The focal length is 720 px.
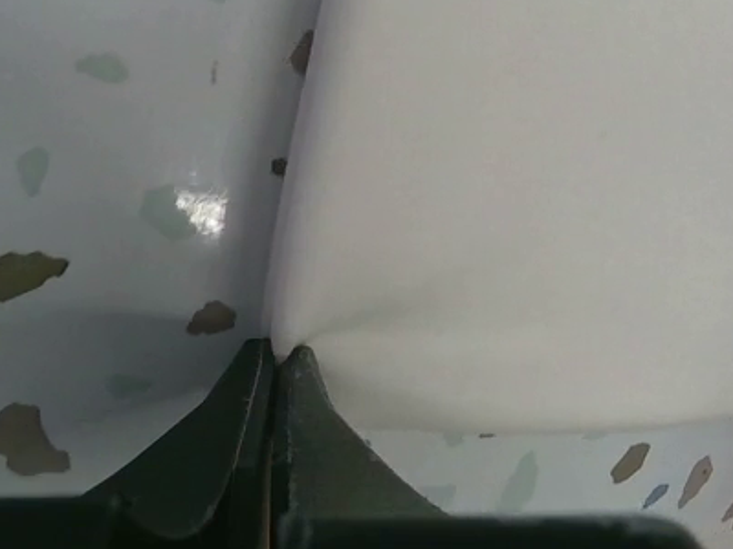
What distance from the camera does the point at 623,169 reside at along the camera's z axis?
16.4 centimetres

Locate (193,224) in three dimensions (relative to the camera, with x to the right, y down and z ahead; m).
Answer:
(-0.033, -0.010, 0.136)

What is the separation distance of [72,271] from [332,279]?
0.049 m

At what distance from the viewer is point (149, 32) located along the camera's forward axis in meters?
0.118

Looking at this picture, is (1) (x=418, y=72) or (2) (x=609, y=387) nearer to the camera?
(1) (x=418, y=72)

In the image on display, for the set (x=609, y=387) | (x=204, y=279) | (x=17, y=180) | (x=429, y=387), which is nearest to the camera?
(x=17, y=180)

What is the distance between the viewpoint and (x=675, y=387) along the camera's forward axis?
0.648 ft

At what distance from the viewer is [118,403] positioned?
5.63 inches

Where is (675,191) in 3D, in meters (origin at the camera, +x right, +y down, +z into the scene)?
(0.073, -0.020, 0.173)

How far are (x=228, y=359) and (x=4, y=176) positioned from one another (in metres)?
0.059

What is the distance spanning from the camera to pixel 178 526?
0.210ft

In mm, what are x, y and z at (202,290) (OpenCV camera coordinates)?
(-33, 3, 142)

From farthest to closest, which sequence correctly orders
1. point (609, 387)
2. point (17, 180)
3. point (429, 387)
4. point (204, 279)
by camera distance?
point (609, 387) → point (429, 387) → point (204, 279) → point (17, 180)

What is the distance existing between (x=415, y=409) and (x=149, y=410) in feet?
0.196

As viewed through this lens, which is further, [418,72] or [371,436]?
[371,436]

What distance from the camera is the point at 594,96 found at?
0.503 feet

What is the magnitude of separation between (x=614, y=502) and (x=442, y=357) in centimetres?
11.4

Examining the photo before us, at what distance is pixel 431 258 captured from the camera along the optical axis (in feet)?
0.490

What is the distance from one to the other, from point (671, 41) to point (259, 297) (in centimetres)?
10.5

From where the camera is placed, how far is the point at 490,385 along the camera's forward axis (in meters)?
0.171

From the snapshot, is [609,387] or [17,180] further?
[609,387]

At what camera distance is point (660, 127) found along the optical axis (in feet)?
0.540

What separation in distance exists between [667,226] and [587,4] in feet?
0.198
